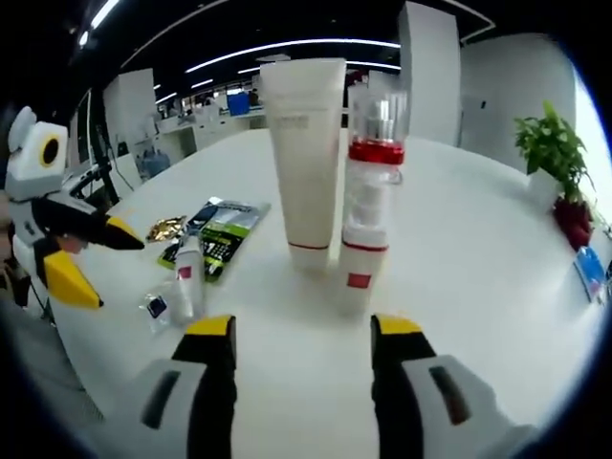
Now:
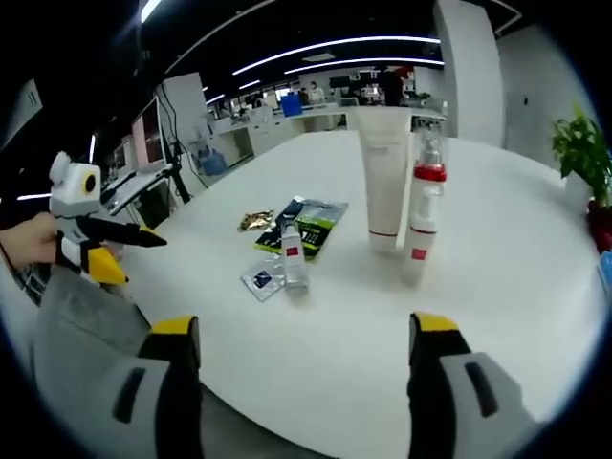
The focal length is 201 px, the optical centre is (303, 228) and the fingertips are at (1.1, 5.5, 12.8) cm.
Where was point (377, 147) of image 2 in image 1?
[291, 117]
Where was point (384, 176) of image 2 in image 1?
[304, 159]
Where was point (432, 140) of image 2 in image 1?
[379, 100]
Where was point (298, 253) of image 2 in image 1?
[191, 276]
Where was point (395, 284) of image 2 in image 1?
[328, 315]
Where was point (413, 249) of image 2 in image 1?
[350, 274]
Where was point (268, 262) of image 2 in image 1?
[166, 285]
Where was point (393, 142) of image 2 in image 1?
[315, 108]
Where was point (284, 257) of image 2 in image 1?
[176, 281]
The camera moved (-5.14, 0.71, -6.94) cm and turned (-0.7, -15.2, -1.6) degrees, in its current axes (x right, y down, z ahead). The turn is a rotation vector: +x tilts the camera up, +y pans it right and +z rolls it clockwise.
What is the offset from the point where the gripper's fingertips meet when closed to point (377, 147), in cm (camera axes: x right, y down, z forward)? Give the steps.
In image 1: (291, 117)
Lens distortion: noticeable, but triangulation still works here
Without the rotation = (291, 117) rotated by (0.7, 15.2, 1.6) degrees = (348, 112)
Shift in y = 112 - 147 = -35 px
Pixels from centre = 112 - 228 = -116 px
Depth = (focal length * move down - pixels from centre * move ahead) / shift = (201 * 0.71 - (-116) * (-6.94)) / (-35) = (142.71 - 805.04) / (-35) = -662.33 / (-35) = 18.9 cm
Right of the camera ≈ 7.7 cm
Down from the camera ≈ -8.5 cm
Offset = (right, down, depth) - fingertips = (7.7, -8.5, 18.9) - (1.1, 5.5, 12.8) = (6.6, -14.0, 6.1) cm
Would the fingertips close on that exact spot? no
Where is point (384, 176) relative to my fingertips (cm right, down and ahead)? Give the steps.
In image 1: (304, 159)
Lens distortion: too large to triangulate
Depth ≈ 20.1 cm
Right of the camera ≈ 8.8 cm
Down from the camera ≈ -5.7 cm
Offset = (right, down, depth) - fingertips = (8.8, -5.7, 20.1) - (1.1, 5.5, 12.8) = (7.7, -11.2, 7.3) cm
Would the fingertips close on that exact spot? no
